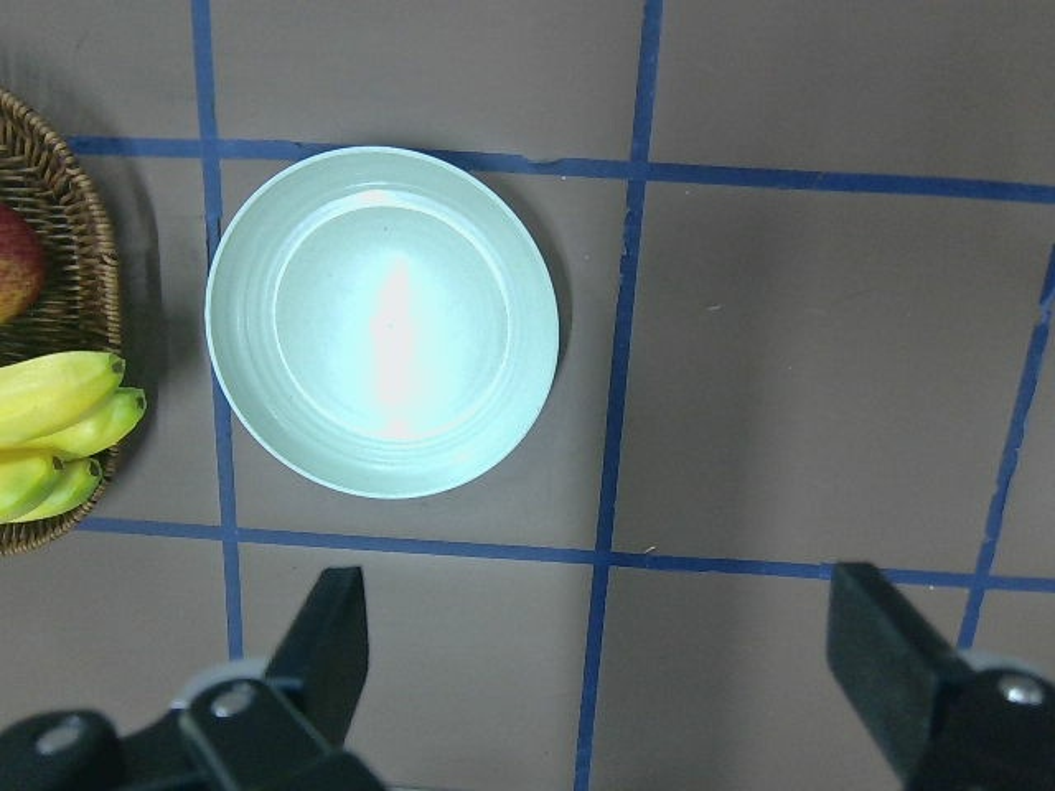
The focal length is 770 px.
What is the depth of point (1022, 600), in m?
0.49
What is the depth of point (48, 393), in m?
0.37
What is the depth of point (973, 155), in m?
0.42
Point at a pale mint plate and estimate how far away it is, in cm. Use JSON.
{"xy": [383, 305], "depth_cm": 44.7}
